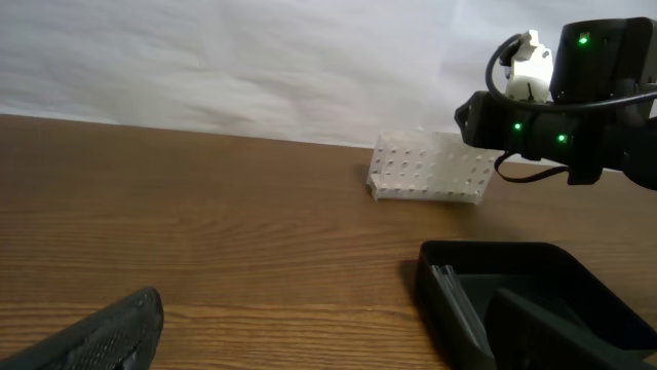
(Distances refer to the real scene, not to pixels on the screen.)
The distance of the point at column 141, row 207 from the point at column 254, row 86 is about 29.1 centimeters.
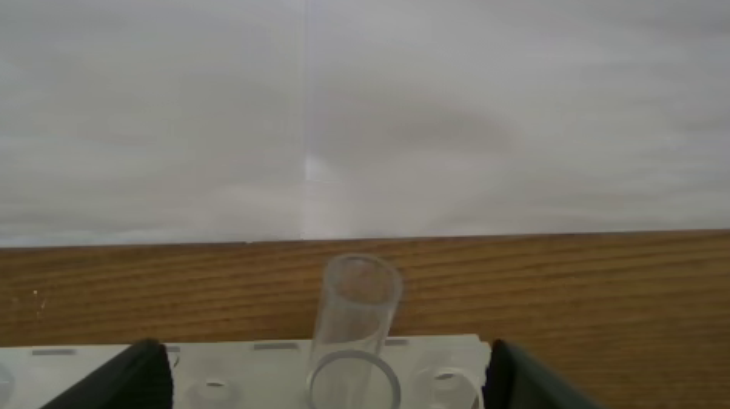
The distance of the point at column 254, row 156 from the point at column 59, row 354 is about 16.3 centimeters.
